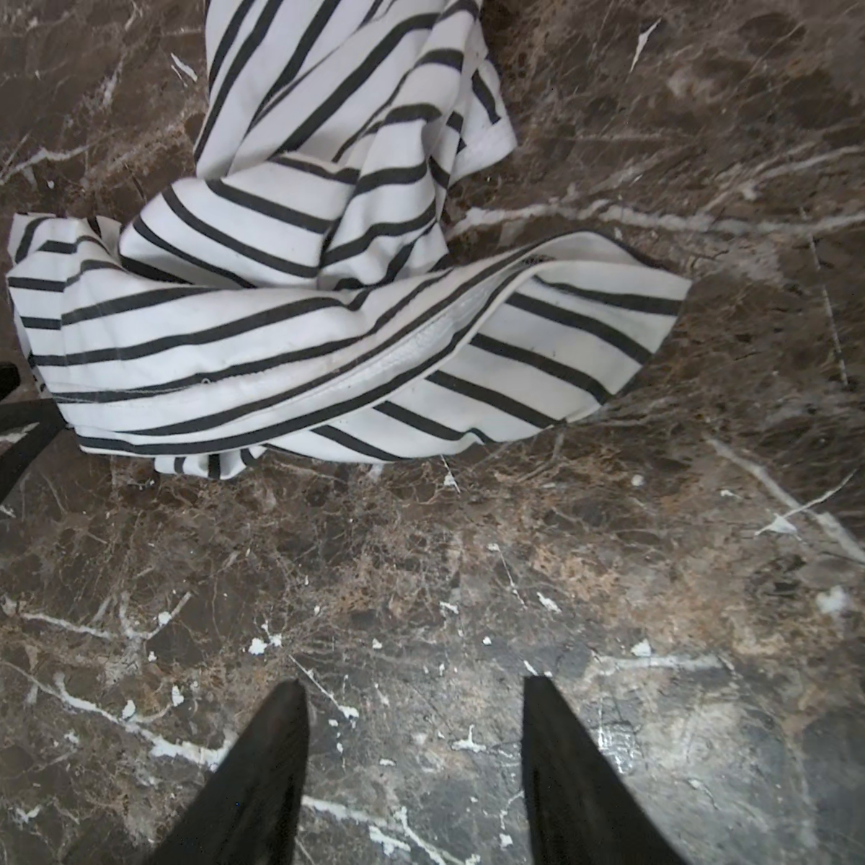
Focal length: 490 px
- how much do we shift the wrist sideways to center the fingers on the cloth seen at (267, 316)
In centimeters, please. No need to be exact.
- Left 6 centimeters.
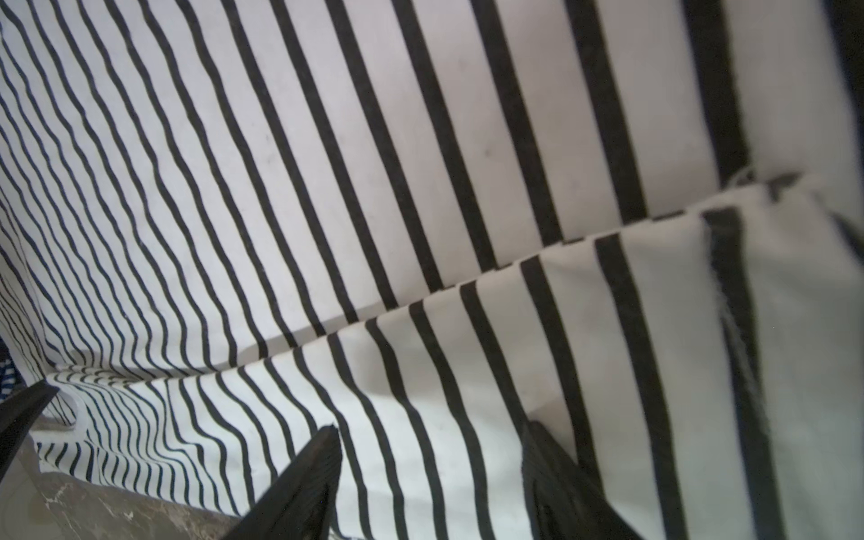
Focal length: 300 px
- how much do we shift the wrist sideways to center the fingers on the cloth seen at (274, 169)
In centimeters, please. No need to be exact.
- Left 6 centimeters.
